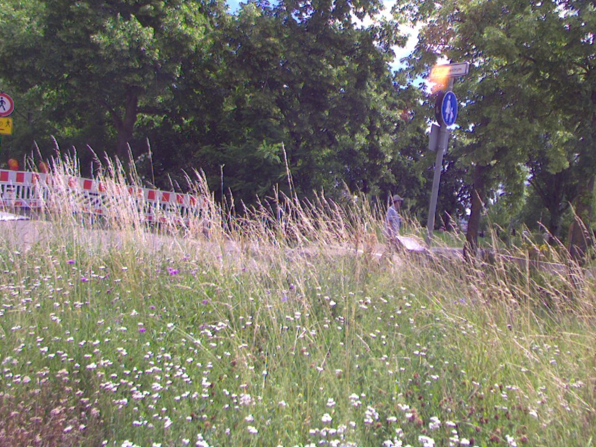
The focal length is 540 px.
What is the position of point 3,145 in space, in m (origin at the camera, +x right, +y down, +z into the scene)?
(-10.34, -2.70, 20.42)

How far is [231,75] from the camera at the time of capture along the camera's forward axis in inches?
661

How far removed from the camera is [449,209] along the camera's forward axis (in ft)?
153

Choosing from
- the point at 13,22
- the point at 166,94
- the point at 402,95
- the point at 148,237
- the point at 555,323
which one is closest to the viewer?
the point at 148,237

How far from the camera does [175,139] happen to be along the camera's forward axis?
66.4 feet

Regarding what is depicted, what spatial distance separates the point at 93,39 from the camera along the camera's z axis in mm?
15364

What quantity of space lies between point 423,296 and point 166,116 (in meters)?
16.5

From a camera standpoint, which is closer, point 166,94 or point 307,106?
point 166,94

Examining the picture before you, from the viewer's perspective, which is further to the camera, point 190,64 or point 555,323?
point 190,64

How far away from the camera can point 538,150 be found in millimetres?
12441

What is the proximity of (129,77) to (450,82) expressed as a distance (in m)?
11.3

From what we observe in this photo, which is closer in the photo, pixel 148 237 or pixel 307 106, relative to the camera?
pixel 148 237

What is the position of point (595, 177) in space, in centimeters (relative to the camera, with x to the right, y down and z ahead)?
(654, -97, 1119)

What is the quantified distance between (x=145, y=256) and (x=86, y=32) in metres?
13.1

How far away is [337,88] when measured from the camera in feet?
61.5

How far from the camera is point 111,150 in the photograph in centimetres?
1943

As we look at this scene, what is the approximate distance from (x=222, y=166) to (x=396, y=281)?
15550 millimetres

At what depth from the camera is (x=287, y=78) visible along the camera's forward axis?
17864mm

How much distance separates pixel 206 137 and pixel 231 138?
0.84 metres

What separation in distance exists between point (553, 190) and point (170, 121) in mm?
19150

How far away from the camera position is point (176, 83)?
57.2 ft

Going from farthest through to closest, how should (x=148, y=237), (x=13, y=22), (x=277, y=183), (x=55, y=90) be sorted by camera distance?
(x=55, y=90), (x=13, y=22), (x=277, y=183), (x=148, y=237)

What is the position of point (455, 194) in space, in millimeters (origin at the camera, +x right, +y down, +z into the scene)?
(14580, -2542, 48643)
